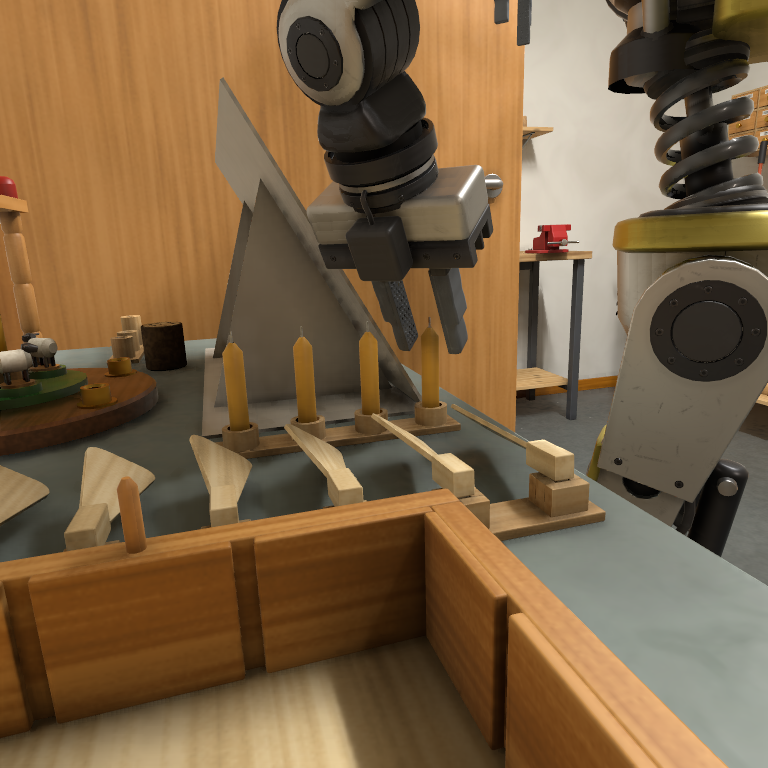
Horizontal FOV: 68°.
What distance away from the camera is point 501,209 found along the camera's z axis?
129.0cm

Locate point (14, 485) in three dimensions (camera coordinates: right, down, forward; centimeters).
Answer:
(-20.6, 5.7, 31.7)

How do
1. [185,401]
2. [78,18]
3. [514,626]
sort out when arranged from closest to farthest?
[514,626] < [185,401] < [78,18]

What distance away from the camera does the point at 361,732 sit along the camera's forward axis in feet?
0.55

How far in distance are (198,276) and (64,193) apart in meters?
0.28

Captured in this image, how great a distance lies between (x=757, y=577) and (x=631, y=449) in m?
1.41

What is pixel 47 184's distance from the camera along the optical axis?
3.462ft

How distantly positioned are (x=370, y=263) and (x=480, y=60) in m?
1.06

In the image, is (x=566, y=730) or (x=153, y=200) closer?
(x=566, y=730)

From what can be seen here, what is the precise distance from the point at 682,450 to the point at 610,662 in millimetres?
417

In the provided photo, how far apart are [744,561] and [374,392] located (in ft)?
5.48

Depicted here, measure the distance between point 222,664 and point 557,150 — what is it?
132.25 inches

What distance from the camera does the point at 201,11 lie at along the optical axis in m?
1.05

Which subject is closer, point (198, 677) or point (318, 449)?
point (198, 677)

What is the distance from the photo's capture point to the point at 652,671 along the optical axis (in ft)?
0.65

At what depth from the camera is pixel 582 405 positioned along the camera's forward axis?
10.419 ft

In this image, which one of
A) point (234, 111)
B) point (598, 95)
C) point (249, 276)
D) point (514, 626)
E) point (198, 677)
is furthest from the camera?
point (598, 95)

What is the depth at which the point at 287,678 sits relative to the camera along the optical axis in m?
0.19

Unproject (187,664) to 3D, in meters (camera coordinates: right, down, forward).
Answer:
(-0.063, 0.090, 0.183)

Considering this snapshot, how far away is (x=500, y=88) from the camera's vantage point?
4.025 ft

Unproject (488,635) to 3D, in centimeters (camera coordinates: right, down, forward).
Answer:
(2.8, 6.8, 15.4)

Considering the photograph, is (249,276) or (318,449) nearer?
(318,449)

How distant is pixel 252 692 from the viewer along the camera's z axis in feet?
0.61
